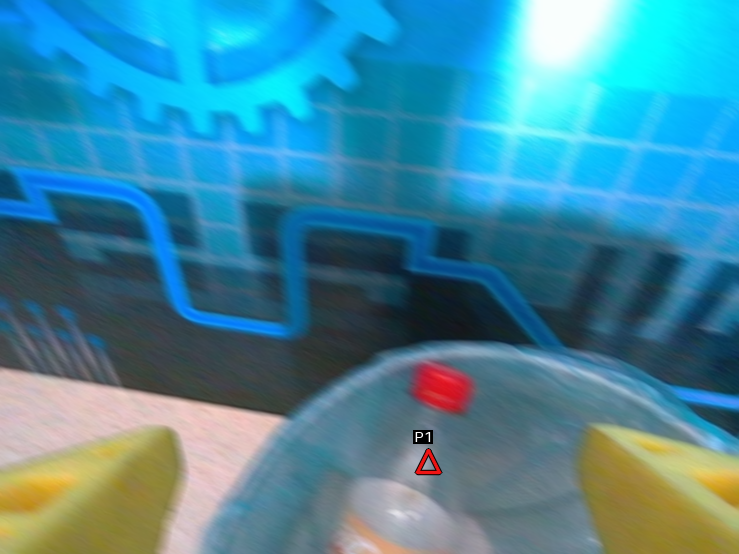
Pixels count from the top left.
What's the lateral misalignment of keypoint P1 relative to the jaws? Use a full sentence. Seen from the wrist camera, keypoint P1 is offset from the fingertips by 1.1 inches to the right.
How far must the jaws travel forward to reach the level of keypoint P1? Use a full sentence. The remaining forward travel before the fingers are even with keypoint P1 is 4.2 inches.
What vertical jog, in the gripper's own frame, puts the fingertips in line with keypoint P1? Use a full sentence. In the end effector frame, the vertical misalignment between the approach axis and keypoint P1 is 4.8 inches down.
